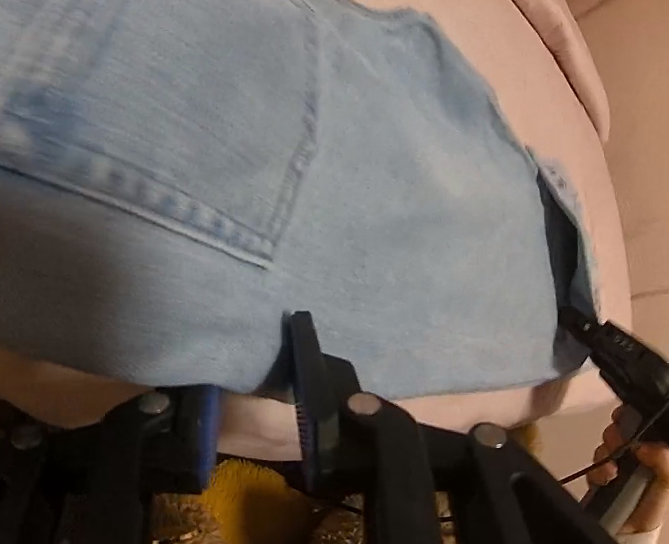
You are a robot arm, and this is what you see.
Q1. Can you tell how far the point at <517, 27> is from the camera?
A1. 22.5 inches from the camera.

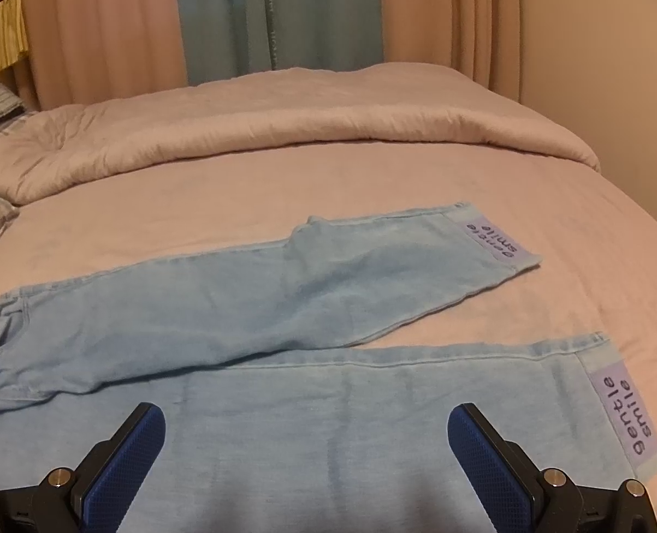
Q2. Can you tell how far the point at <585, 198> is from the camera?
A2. 18.6 inches from the camera.

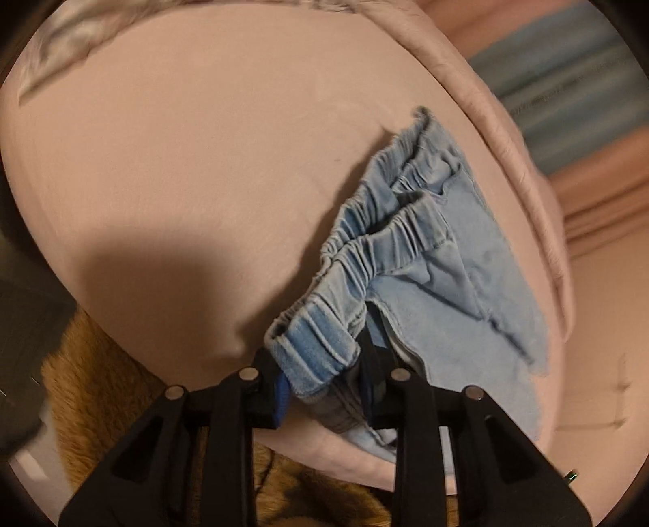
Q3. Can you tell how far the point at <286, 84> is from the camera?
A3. 6.5 inches from the camera.

